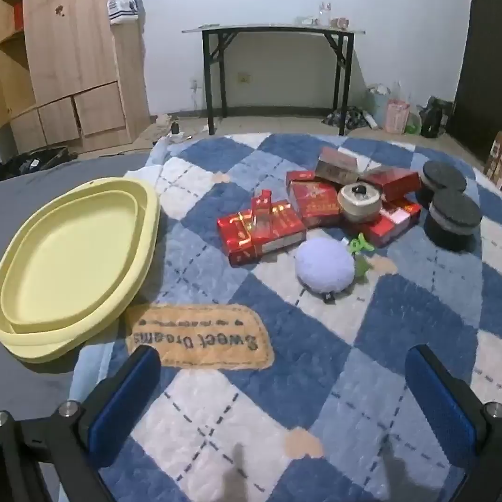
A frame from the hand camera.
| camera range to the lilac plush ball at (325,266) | 275 mm |
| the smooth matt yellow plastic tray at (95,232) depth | 334 mm |
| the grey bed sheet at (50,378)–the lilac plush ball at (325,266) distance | 301 mm |
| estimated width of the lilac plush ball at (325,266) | 57 mm |
